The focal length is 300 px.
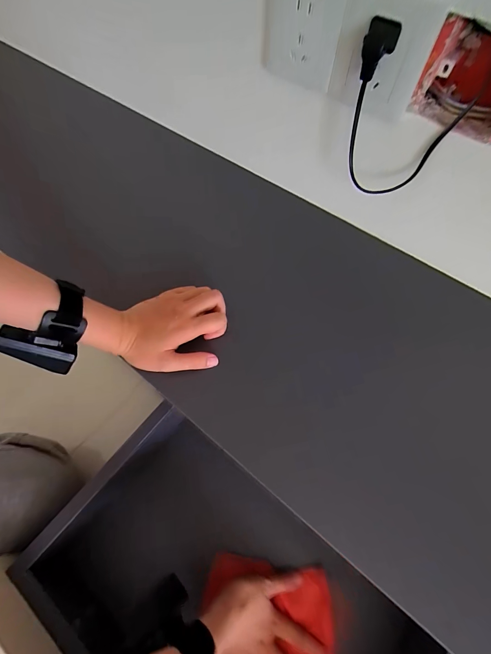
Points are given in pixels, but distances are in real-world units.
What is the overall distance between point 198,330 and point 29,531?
1.131 feet

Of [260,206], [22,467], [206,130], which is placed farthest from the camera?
[260,206]

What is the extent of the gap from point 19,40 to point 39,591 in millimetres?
943

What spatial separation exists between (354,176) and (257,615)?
0.540 metres

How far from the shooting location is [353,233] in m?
0.459

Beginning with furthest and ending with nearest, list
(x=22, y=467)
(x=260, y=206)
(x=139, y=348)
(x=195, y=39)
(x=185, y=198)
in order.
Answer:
(x=185, y=198), (x=260, y=206), (x=22, y=467), (x=139, y=348), (x=195, y=39)

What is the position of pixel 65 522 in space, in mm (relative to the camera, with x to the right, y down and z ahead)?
(-217, 236, 364)

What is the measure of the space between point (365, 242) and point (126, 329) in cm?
36.5

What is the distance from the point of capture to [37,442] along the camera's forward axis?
458 millimetres

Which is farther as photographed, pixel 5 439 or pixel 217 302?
pixel 5 439

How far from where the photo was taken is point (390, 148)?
0.349 m

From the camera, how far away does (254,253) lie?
0.580 metres

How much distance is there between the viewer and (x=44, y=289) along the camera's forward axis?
262 mm

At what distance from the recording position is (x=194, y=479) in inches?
19.01

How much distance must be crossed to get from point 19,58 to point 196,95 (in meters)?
0.639

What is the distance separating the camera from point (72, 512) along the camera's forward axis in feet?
1.210

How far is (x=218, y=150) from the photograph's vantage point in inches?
20.50

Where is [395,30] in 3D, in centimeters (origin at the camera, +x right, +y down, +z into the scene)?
(13.5, -26.7, 27.1)

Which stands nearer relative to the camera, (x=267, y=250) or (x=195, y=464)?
(x=195, y=464)

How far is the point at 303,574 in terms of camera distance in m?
0.401

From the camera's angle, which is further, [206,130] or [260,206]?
[260,206]

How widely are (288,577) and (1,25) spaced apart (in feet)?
3.603

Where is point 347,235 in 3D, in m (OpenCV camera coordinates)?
(0.156, -0.141, 0.465)
